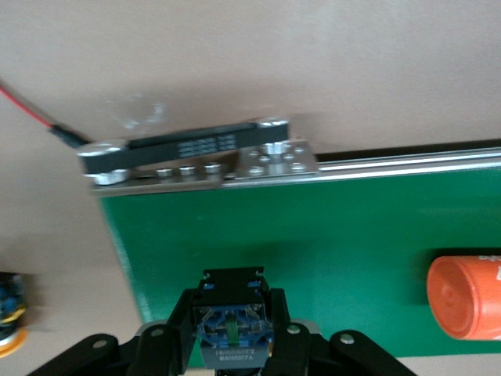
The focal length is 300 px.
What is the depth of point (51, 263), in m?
0.287
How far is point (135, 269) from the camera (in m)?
0.201
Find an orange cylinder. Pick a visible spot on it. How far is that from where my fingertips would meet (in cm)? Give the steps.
Where the fingertips would meet: at (233, 306), depth: about 16.4 cm
Orange cylinder: at (463, 283), depth: about 16.8 cm
Ahead = object depth - fingertip depth = 16.8 - 16.4 = 0.4 cm
Right of the fingertips: about 12.8 cm
Down from the fingertips: about -1.1 cm
Total distance = sqrt(ahead^2 + right^2 + down^2) = sqrt(0.4^2 + 12.8^2 + (-1.1)^2) = 12.9 cm
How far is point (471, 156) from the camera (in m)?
0.172
